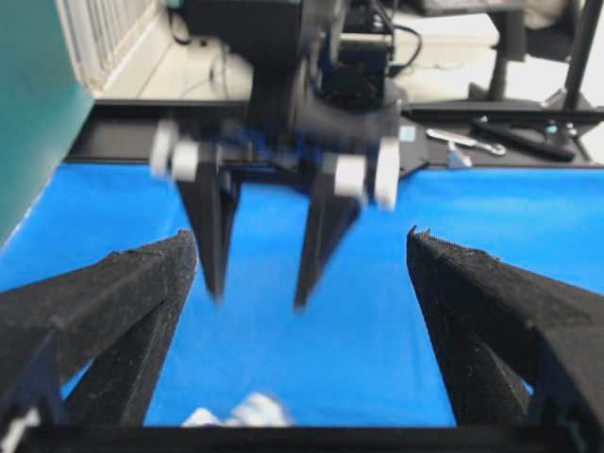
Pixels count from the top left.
what depth is the sheet at pixel <378, 330> at
[millimeters] Number only. Answer: 538
What's the range from the camera to the point at <436, 378>? [millimeters] Number only. Answer: 494
I'd like to know the distance between the sheet at pixel <378, 330> and the point at <313, 413>. [millimeters] Number only. Answer: 108
Does the point at <208, 399> appear deeper in the image than the point at <516, 58>? Return a boolean. Answer: false
